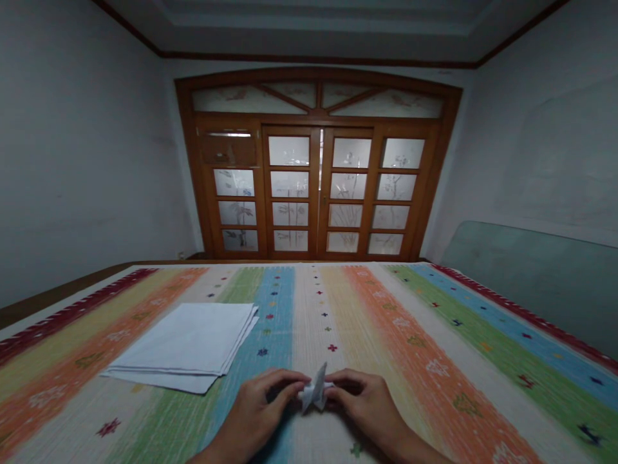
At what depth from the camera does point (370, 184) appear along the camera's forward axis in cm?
215.1

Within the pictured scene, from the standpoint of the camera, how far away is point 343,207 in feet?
7.608

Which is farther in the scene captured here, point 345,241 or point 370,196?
point 345,241

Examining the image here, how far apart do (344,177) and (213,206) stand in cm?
150.2

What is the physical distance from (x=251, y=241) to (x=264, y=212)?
56.6cm

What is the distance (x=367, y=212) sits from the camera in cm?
230.7

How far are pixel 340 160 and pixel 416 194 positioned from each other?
98.6cm

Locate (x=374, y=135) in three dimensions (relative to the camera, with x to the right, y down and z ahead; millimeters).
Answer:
(656, -1272, 1977)

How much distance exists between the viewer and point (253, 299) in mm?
626

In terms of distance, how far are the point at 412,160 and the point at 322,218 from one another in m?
1.234

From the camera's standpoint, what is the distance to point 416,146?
77.54 inches

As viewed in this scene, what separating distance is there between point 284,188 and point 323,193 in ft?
1.410

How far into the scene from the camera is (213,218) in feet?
7.682

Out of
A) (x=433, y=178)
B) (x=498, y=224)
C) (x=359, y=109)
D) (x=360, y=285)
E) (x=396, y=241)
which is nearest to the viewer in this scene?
(x=360, y=285)

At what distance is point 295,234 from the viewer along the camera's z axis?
252.4cm

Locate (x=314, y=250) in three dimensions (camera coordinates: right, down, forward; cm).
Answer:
(7.1, 32.9, 264.4)

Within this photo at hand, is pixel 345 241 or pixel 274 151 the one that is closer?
pixel 345 241

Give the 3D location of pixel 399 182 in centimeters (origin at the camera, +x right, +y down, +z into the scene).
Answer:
(98.9, -71.5, 216.1)

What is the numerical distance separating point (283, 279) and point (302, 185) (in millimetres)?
1673

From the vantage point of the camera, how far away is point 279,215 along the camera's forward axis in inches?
93.86

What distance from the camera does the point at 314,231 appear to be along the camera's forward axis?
249.0 cm

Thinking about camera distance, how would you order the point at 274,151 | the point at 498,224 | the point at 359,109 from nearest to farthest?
the point at 498,224, the point at 359,109, the point at 274,151
